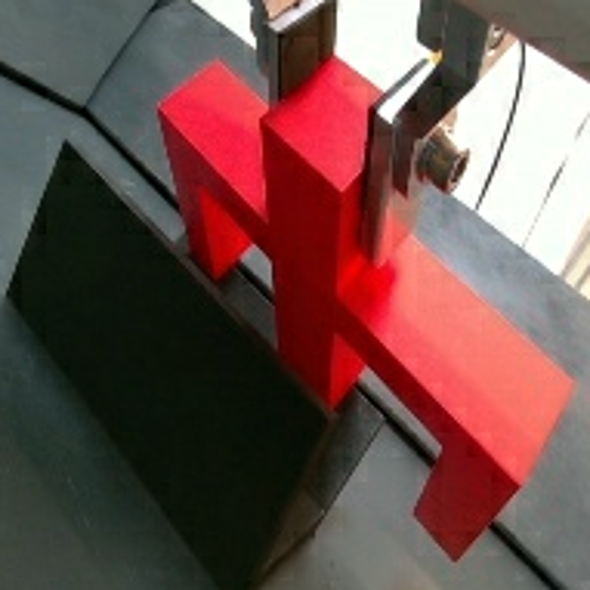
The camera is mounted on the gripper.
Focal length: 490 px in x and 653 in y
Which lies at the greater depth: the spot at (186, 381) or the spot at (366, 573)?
The spot at (366, 573).
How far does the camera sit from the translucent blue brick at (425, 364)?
No translucent blue brick in view.
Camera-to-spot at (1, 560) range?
10.4 centimeters.
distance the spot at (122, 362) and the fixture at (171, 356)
1.9 centimeters.
